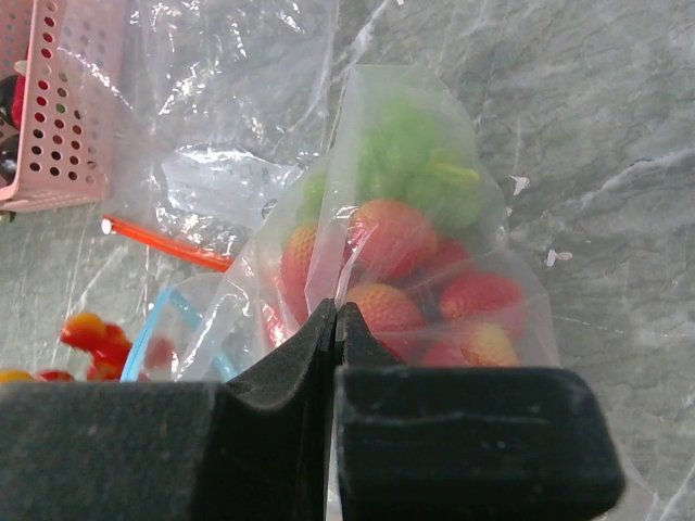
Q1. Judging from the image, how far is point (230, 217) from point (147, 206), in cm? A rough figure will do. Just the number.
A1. 11

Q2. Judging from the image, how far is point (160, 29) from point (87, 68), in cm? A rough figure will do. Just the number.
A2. 8

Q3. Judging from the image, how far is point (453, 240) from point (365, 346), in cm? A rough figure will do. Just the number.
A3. 14

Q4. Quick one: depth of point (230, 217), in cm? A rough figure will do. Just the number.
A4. 33

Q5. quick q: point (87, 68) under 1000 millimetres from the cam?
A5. Yes.

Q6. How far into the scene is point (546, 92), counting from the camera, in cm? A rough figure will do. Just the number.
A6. 22

